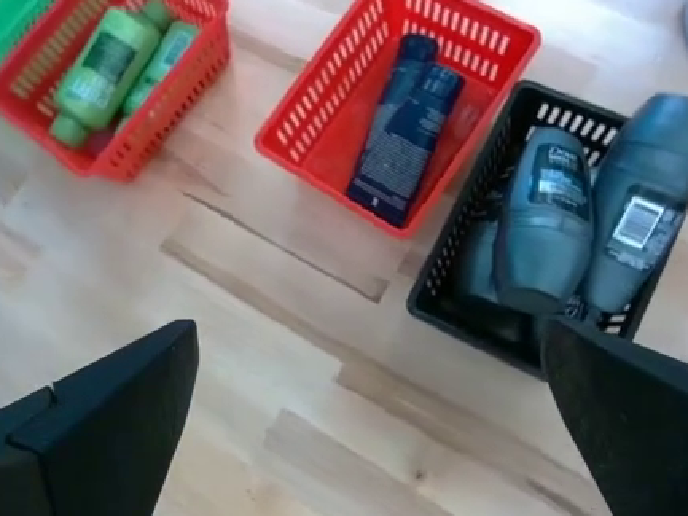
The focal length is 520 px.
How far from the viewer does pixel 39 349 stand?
0.36 m

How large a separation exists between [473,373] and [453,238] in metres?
0.09

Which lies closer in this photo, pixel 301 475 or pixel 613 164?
pixel 613 164

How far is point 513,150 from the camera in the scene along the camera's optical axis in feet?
1.12

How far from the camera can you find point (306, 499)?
316mm

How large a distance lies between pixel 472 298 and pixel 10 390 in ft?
1.05

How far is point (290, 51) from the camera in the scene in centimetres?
38.7

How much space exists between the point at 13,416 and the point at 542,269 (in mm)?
224

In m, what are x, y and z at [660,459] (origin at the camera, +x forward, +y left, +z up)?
(0.076, -0.046, -0.030)

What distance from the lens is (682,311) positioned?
0.31 m

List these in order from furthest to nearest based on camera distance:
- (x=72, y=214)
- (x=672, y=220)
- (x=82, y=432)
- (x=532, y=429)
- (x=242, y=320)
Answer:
(x=72, y=214)
(x=242, y=320)
(x=532, y=429)
(x=672, y=220)
(x=82, y=432)

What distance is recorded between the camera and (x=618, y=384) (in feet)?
0.28

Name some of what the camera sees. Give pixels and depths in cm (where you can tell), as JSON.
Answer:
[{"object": "black basket", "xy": [465, 319]}, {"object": "red basket", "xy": [129, 142], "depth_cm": 34.2}]

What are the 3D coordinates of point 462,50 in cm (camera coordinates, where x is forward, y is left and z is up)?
(34.8, -8.0, 14.0)

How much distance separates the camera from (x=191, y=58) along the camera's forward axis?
1.122ft

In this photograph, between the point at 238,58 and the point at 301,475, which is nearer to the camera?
the point at 301,475

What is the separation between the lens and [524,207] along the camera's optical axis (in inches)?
10.02

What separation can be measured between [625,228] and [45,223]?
385 millimetres
